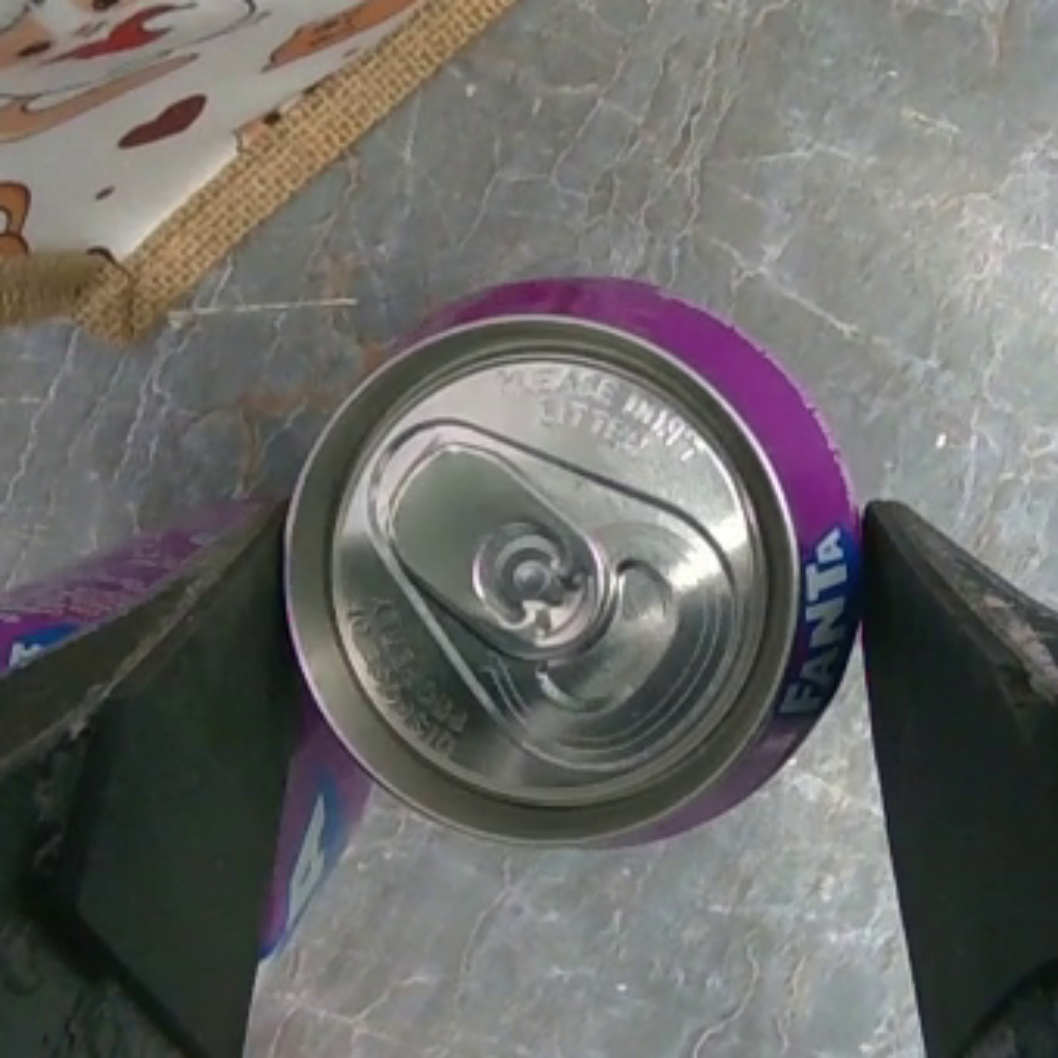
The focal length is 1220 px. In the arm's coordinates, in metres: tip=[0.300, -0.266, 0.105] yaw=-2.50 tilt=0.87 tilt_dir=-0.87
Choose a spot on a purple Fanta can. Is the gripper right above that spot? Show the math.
Purple Fanta can: at (574, 536)
Going straight down, the gripper lands at: (584, 527)
Offset right in the picture ≈ 0.000 m
Offset up in the picture ≈ 0.002 m
Picture right, in the arm's axes = (cos(yaw), sin(yaw)) = (cos(-2.50), sin(-2.50)) = (-0.801, -0.598)
Picture up, in the arm's axes = (-sin(yaw), cos(yaw)) = (0.598, -0.801)
Move = offset right · picture right + offset up · picture up = 0.000 · (-0.801, -0.598) + 0.002 · (0.598, -0.801) = (0.001, -0.002) m
Target = tip + move = (0.300, -0.266) + (0.001, -0.002) = (0.301, -0.268) m
Distance to move = √(0.001² + (-0.002)²) = 0.002 m
Lined up (within 0.02 m)? 0.002 < 0.02, so yes
